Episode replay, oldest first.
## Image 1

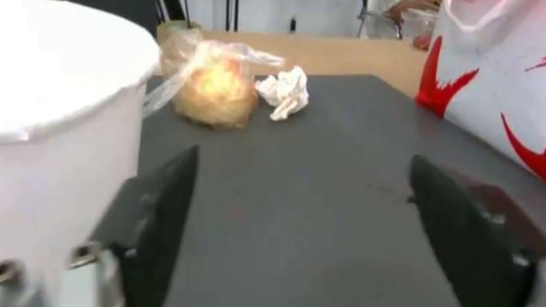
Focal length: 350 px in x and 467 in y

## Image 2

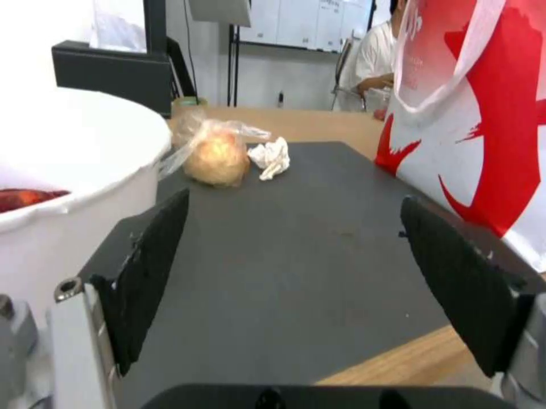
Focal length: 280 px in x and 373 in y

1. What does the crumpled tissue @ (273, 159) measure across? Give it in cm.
5.3 cm
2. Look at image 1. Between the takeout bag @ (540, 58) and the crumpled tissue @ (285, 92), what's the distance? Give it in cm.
25.7 cm
